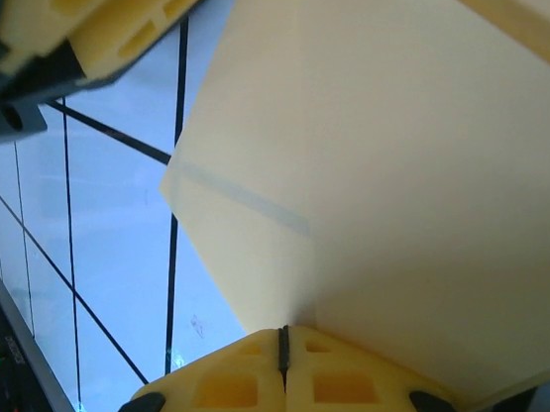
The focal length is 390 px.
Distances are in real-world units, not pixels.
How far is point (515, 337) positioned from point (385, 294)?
0.022m

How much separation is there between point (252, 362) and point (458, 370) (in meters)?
0.037

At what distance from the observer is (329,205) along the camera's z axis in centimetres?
8.2

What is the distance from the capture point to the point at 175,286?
0.134 meters

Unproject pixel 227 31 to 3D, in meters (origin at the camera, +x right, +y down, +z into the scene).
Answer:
(-0.012, -0.043, 0.096)

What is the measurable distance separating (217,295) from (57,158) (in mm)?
137

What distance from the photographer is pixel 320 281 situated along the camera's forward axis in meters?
0.087

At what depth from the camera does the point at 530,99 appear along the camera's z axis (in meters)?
0.054

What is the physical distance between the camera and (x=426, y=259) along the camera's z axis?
0.068m

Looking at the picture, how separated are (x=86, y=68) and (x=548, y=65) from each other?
0.239ft

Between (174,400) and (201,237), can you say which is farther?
(201,237)

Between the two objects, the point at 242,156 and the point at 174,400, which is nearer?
the point at 174,400

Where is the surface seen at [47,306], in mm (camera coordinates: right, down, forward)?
(-157, 69, 267)

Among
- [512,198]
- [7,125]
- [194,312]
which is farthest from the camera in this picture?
[194,312]

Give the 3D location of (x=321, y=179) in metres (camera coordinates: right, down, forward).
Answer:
(0.010, -0.005, 0.082)

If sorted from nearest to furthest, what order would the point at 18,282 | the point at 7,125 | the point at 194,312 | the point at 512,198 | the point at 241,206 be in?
the point at 512,198
the point at 7,125
the point at 241,206
the point at 194,312
the point at 18,282

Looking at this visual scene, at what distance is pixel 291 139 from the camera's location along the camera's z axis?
0.283 ft

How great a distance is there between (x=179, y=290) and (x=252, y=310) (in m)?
0.037

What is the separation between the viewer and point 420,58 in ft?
0.209

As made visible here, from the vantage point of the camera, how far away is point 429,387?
6.6 cm

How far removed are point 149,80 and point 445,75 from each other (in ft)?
0.311

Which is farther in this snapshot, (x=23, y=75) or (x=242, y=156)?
(x=242, y=156)

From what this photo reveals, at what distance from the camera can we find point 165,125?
0.122m
